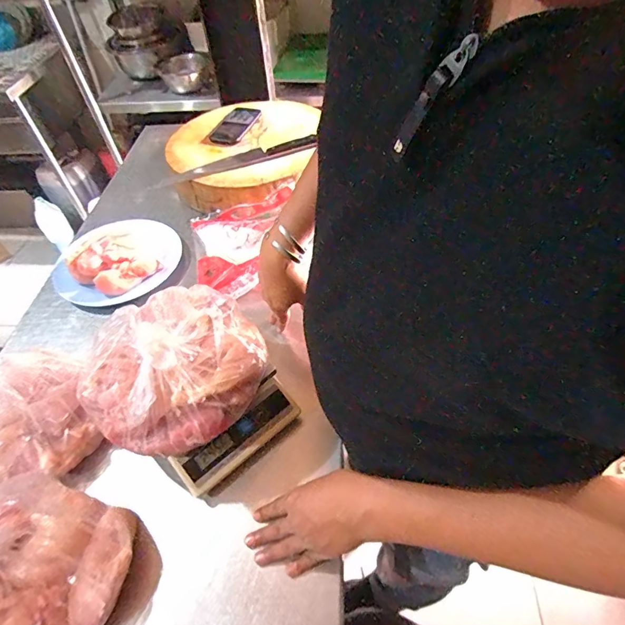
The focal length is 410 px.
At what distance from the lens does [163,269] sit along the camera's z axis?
78.1 cm

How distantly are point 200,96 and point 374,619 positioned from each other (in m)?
1.823

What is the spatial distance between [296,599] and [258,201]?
66.8cm

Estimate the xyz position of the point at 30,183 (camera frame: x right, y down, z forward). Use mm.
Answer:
(-1391, -635, 2042)

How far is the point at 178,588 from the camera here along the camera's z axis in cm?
47.3

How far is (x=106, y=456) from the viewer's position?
0.569 meters

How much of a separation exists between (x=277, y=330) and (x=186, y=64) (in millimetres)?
1450

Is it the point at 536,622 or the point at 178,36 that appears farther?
the point at 178,36

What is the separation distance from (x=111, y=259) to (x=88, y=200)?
1.417 metres

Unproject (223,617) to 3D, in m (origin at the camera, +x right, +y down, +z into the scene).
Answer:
(-0.097, 0.332, 0.451)

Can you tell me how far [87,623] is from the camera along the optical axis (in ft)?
1.391

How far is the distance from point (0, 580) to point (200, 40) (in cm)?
177.0

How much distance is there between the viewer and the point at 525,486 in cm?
34.6

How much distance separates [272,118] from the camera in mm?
983

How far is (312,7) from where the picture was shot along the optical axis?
5.279 ft

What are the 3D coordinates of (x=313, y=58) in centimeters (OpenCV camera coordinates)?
(0.5, -102.2, 166.4)

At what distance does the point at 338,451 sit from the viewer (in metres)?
0.554

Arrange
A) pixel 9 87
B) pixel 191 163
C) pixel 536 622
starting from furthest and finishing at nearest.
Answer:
pixel 9 87 > pixel 536 622 > pixel 191 163

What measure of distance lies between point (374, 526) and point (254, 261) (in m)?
0.477

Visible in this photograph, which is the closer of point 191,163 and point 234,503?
point 234,503

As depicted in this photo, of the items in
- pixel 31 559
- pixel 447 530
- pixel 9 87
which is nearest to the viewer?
pixel 447 530

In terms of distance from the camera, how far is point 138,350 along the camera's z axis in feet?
1.580

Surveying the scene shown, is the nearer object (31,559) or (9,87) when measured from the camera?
(31,559)
